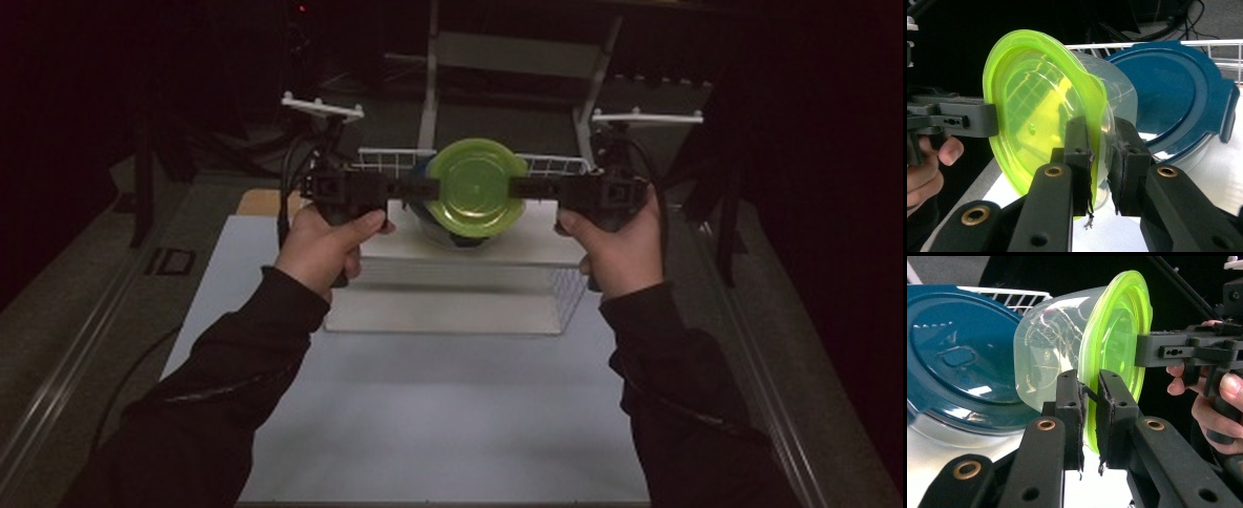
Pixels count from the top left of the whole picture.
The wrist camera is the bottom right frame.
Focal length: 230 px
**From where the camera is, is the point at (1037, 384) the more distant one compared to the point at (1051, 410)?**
yes

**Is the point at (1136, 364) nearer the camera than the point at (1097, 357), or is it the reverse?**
the point at (1097, 357)

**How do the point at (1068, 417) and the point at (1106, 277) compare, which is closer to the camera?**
Closer: the point at (1068, 417)

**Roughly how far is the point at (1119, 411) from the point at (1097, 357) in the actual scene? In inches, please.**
They're about 1.7 inches apart.

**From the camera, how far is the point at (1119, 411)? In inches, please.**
The point at (1119, 411) sits about 3.1 inches away.

